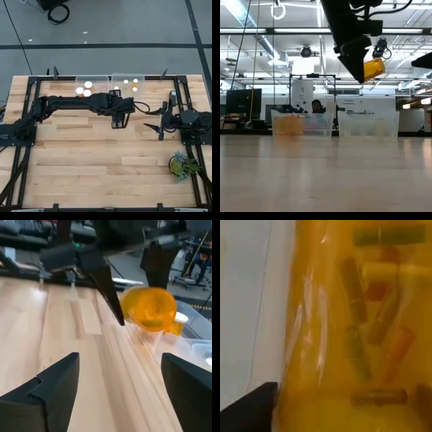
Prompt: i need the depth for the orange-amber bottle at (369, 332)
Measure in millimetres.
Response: 67 millimetres

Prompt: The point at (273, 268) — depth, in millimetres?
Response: 288 millimetres

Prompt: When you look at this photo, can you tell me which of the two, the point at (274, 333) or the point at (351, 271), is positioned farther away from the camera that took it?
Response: the point at (274, 333)

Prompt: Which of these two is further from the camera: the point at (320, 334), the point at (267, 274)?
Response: the point at (267, 274)

